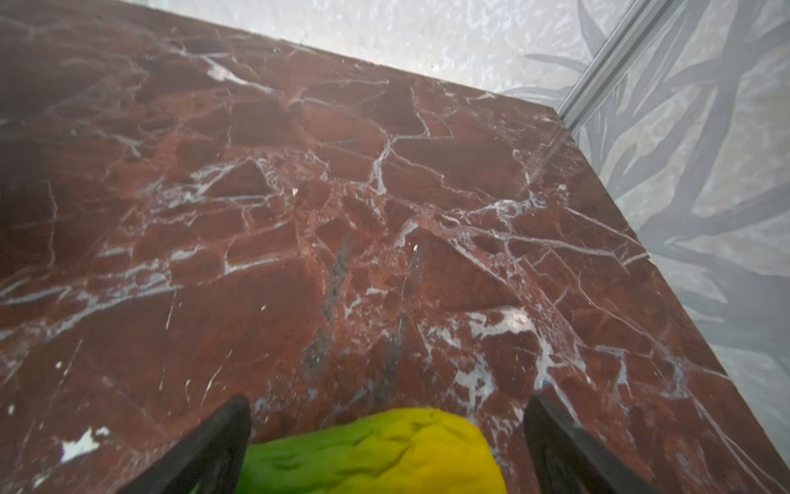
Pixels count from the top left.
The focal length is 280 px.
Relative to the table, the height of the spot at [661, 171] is 2.7 centimetres.
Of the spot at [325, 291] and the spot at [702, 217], the spot at [702, 217] is higher.
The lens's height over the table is 16.3 centimetres.
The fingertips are 6.0 centimetres off the table.
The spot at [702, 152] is 6.1 centimetres above the table.
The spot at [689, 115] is 7.4 centimetres above the table.
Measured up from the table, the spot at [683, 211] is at 1.9 centimetres.
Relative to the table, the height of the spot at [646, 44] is 9.6 centimetres.
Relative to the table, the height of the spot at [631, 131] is 2.9 centimetres.
